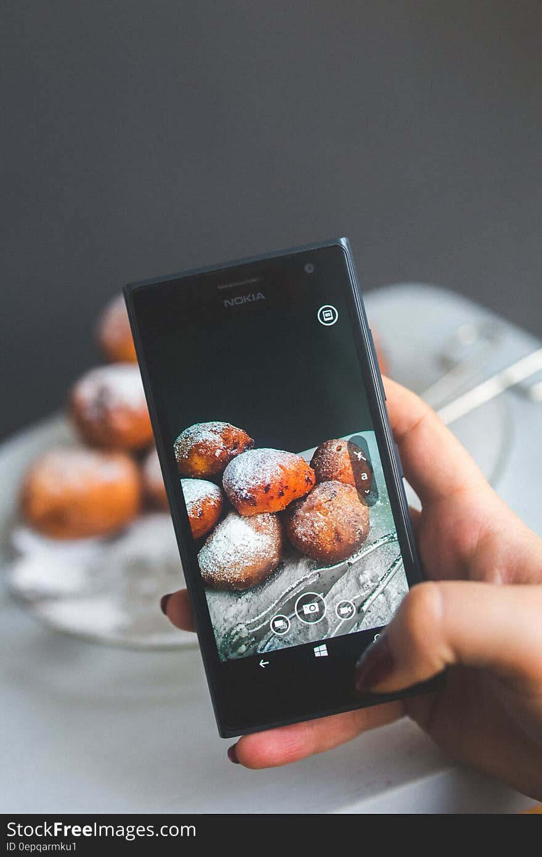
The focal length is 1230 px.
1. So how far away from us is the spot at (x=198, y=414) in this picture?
Roughly 39.3 cm.
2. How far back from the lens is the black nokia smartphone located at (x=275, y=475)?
Roughly 38.7 cm.
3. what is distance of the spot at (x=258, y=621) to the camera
Roughly 38.8 cm.
